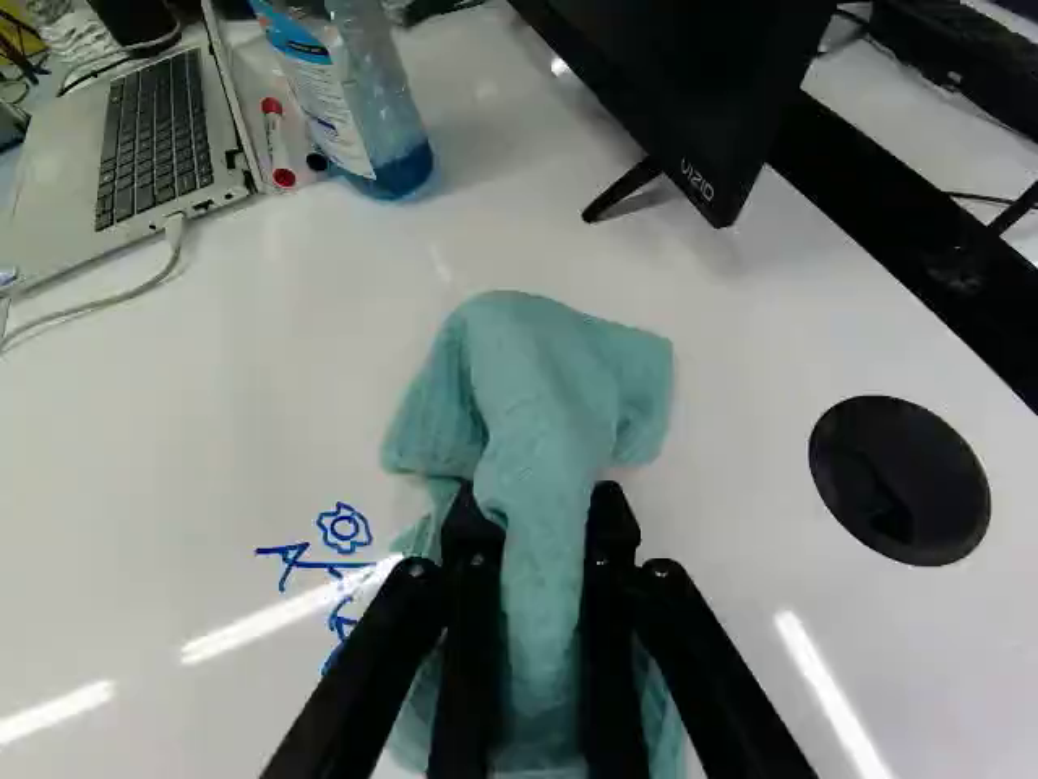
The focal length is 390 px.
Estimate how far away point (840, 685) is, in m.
0.164
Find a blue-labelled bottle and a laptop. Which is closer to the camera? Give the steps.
Blue-labelled bottle: at (344, 68), depth ≈ 22.8 cm
Laptop: at (138, 146), depth ≈ 34.6 cm
Depths: 22.8 < 34.6
Answer: blue-labelled bottle
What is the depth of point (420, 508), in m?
0.207
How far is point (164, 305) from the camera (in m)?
0.278
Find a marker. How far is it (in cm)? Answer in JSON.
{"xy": [283, 174], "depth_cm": 31.6}
